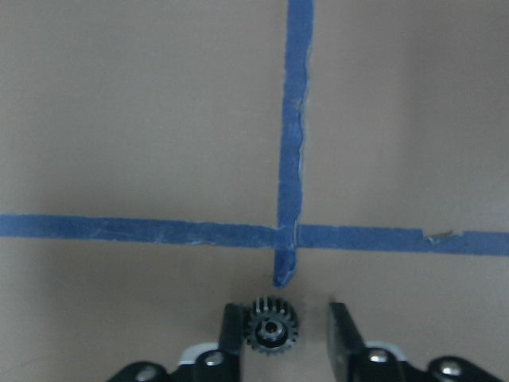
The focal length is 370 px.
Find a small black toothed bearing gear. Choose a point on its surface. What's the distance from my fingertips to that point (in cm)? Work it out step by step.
Where the fingertips would meet: at (285, 324), depth: about 16.0 cm
Small black toothed bearing gear: at (271, 325), depth: about 15.4 cm
Forward = object depth - fingertip depth = 15.4 - 16.0 = -0.6 cm
Right of the fingertips: about -0.6 cm
Down from the fingertips: about -0.2 cm
Straight-line distance = sqrt(forward^2 + right^2 + down^2) = sqrt((-0.6)^2 + (-0.6)^2 + (-0.2)^2) = 0.9 cm
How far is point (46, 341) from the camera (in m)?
0.16
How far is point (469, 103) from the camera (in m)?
0.14
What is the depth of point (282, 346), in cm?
15.2
